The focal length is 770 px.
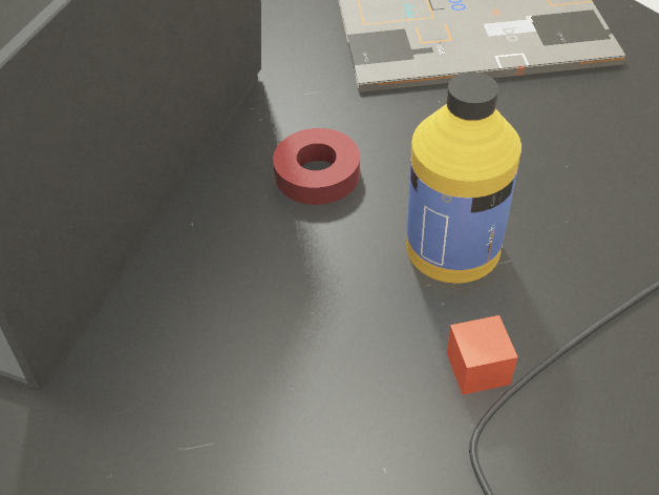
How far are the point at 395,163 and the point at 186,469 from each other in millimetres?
298

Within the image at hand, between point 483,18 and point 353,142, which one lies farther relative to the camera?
point 483,18

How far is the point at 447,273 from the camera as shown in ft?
1.784

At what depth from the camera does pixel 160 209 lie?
590 mm

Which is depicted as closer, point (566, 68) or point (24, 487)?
point (24, 487)

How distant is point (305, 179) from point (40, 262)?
8.68 inches

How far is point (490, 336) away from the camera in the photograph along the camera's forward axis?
0.481 metres

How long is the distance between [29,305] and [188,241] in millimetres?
155

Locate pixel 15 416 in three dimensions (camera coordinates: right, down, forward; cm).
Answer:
(-20.1, 10.8, 49.4)

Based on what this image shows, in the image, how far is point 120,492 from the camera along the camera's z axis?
18.05 inches

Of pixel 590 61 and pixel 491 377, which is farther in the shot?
pixel 590 61

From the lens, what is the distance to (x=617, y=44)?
711 mm

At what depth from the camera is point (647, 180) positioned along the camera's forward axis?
609mm

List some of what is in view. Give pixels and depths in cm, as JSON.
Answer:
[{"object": "block", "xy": [481, 354], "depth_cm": 47.3}, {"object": "bottle", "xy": [462, 183], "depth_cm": 47.6}]

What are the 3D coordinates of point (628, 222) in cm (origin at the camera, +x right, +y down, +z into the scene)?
(22.5, -1.9, 58.2)

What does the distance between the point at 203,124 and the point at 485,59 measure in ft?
0.880

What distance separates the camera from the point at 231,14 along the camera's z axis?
23.68 inches

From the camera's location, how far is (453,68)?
697 millimetres
